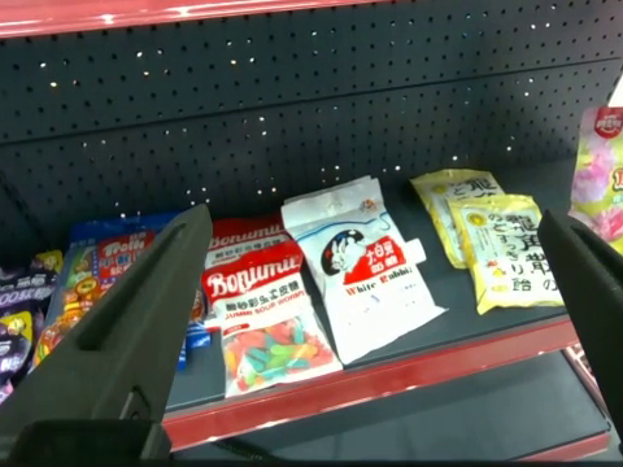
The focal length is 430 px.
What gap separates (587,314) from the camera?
0.098 metres

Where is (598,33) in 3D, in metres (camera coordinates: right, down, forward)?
(0.407, -0.284, 0.570)

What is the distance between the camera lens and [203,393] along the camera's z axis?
0.459 meters

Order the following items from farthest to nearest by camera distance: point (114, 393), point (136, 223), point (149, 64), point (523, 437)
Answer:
point (523, 437), point (136, 223), point (149, 64), point (114, 393)

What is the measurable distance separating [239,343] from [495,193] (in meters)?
0.426

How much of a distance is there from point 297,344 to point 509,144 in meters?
0.474

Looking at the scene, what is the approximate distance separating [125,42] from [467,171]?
1.662ft

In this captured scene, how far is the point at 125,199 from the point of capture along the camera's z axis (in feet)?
1.983

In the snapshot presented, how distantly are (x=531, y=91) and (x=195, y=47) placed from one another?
47.5cm

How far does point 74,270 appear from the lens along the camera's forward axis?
555mm

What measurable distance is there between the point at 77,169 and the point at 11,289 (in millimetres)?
175

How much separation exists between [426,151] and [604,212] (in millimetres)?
259

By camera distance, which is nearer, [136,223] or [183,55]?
[183,55]

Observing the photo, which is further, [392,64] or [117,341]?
[392,64]

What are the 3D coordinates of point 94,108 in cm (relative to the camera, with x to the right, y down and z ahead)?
(-25.3, -14.6, 51.9)

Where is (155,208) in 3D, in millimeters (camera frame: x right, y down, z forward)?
(-221, -35, 624)

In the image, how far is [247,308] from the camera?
0.493m

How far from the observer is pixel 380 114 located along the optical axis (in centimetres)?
59.3

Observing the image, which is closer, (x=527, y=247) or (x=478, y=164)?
(x=527, y=247)

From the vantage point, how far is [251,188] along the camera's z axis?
63.3 cm

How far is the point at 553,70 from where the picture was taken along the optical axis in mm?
597

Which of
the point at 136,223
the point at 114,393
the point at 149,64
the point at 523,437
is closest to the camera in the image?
the point at 114,393

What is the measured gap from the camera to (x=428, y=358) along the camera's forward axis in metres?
0.480
